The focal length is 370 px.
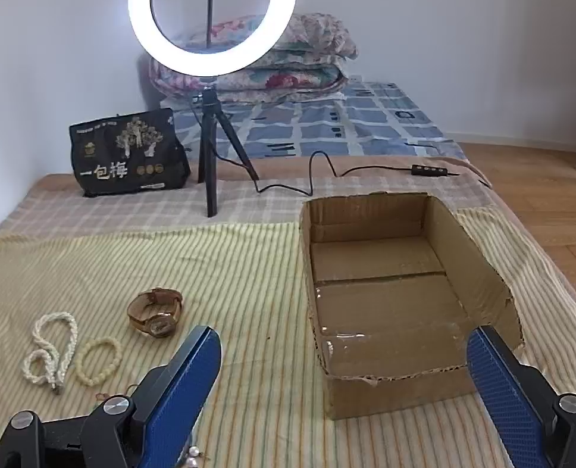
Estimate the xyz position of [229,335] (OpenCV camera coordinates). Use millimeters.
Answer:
(-59, 100, 352)

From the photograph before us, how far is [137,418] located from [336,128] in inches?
37.55

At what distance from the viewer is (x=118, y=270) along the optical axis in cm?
45.3

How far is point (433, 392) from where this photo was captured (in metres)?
0.244

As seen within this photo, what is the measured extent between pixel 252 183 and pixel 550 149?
189.2 cm

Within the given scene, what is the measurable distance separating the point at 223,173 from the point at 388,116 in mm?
632

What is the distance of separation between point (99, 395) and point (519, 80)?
2.051m

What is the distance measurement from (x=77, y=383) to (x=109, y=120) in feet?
1.568

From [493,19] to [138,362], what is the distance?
1918 millimetres

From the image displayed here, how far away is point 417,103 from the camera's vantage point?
5.443 ft

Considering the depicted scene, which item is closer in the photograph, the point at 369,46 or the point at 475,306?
the point at 475,306

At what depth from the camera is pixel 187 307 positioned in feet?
1.283

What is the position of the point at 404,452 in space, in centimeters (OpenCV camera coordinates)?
(8.2, 16.7, 23.1)

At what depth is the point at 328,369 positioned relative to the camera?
0.303 m

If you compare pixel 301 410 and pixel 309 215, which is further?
pixel 309 215

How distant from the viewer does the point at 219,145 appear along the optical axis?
87.9 centimetres

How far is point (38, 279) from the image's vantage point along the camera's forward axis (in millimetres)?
440

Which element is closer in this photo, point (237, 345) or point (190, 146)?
point (237, 345)

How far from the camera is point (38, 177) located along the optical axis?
0.723 meters

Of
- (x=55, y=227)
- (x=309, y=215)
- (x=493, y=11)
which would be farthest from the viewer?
(x=493, y=11)

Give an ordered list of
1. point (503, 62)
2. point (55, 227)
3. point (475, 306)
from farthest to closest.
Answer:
point (503, 62) > point (55, 227) > point (475, 306)

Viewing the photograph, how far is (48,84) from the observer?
2.322 feet

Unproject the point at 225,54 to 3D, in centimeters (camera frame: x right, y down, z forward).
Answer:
(-9.9, -26.1, 49.0)
